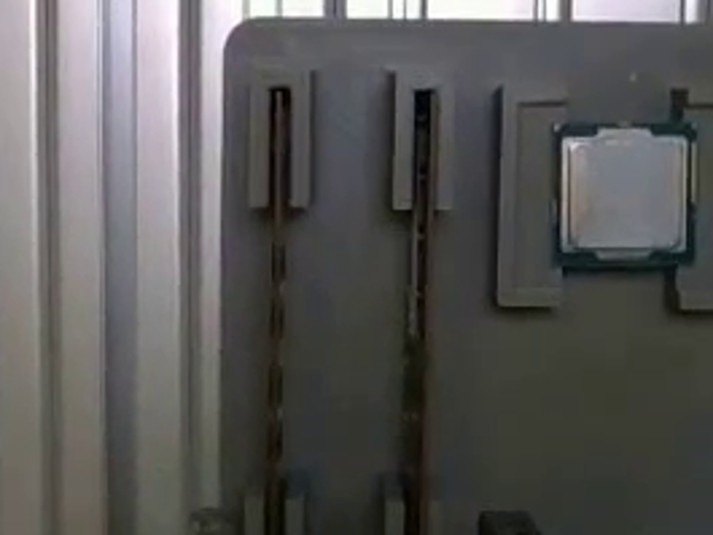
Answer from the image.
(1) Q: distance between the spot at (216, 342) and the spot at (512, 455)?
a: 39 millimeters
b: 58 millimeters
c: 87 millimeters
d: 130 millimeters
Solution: c
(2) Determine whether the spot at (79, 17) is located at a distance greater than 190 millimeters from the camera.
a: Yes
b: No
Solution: a
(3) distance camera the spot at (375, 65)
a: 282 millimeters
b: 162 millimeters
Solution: a
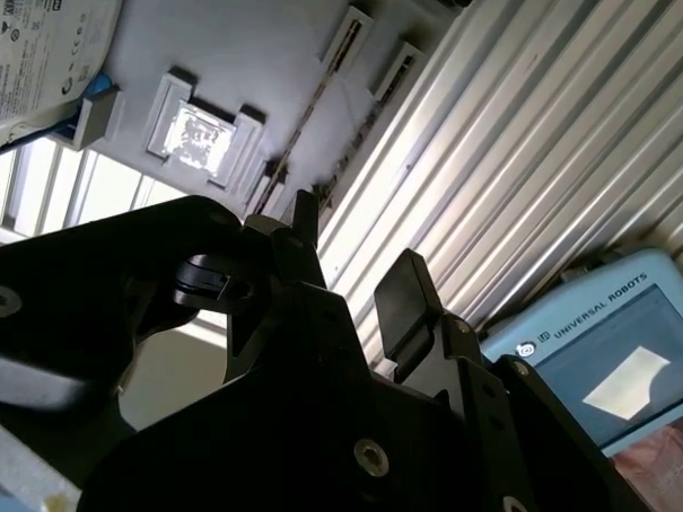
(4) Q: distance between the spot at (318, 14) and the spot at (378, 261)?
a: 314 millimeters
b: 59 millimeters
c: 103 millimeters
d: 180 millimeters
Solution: d
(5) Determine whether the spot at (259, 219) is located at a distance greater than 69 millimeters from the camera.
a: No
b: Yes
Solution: b
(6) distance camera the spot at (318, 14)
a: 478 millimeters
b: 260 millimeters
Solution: b
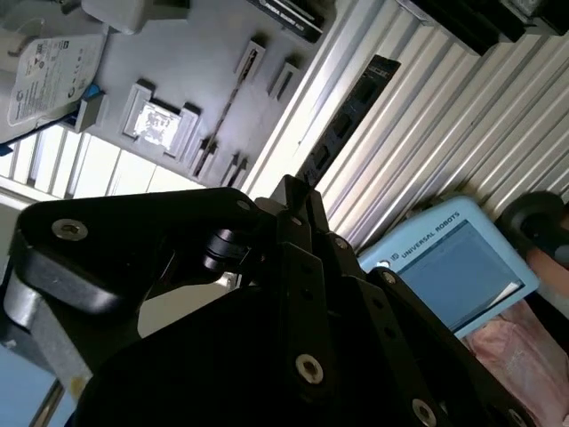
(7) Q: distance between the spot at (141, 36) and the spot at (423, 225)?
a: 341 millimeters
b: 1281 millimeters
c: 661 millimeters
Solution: a
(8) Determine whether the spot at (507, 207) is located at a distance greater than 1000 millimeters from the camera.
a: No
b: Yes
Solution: a
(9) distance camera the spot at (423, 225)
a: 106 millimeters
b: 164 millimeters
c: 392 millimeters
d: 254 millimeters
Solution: c
